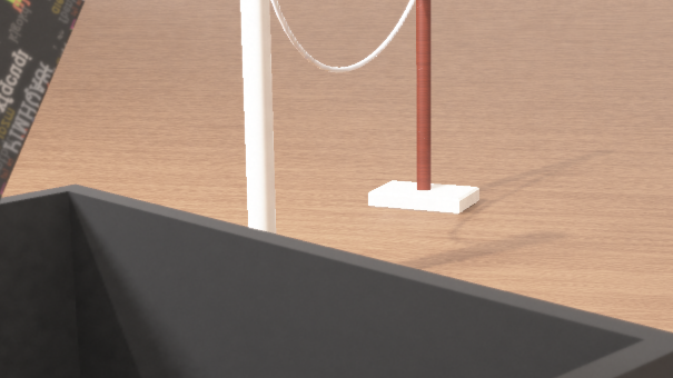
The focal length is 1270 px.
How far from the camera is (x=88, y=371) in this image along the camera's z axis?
0.474 metres

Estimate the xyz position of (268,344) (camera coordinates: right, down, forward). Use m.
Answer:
(-0.021, 0.048, 0.393)

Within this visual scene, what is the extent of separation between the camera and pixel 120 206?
0.440m

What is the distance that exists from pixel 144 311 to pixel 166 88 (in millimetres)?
1618

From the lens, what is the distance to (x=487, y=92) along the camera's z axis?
75.25 inches

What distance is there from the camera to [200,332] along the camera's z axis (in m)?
0.418

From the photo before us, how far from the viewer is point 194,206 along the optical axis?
3.935ft

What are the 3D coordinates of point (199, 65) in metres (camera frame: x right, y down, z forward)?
(-0.252, -0.229, 2.343)

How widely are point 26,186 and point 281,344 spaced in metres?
0.965

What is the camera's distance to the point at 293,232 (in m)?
1.092

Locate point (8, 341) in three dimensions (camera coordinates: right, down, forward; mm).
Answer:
(-118, 55, 454)

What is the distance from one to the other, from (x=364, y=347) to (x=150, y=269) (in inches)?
4.03

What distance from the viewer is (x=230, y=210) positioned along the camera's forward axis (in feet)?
3.867

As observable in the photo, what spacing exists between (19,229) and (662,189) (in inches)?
35.15

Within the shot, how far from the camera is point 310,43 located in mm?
2684

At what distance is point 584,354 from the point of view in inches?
12.05
